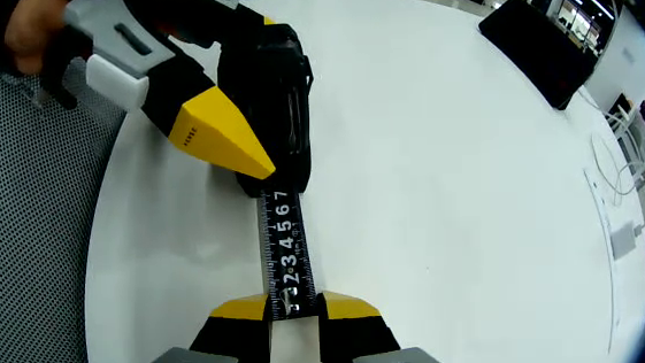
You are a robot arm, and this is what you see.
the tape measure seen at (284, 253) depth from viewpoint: 12.4 centimeters
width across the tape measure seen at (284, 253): 2.4 centimeters
